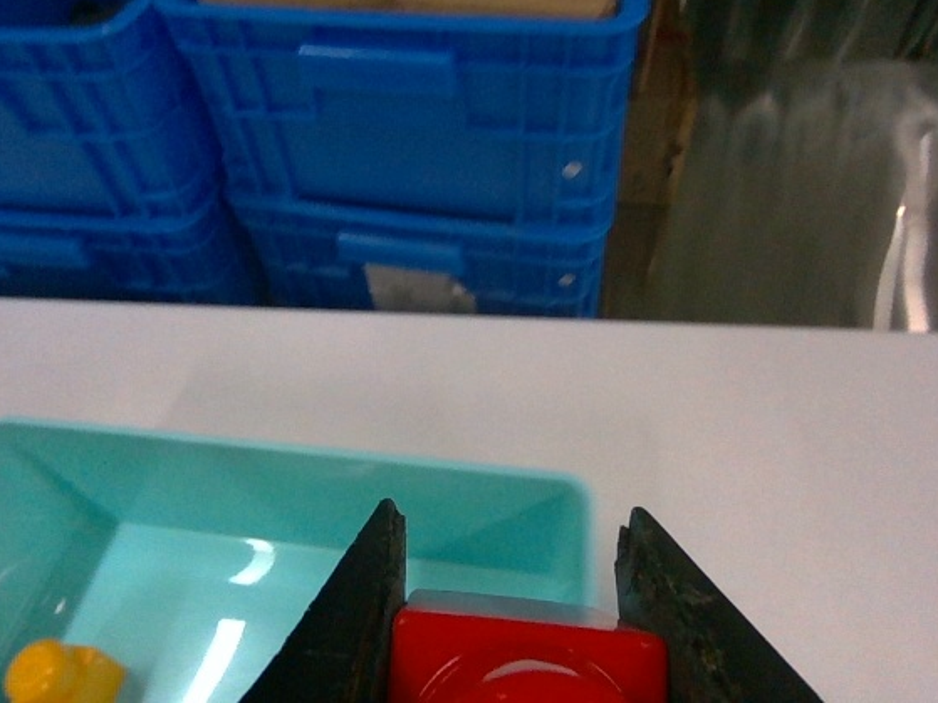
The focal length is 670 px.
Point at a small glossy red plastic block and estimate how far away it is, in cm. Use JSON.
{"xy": [463, 648], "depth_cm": 7.3}
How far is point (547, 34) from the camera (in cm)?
39.5
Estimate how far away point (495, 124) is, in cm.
45.0
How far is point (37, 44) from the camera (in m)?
0.426
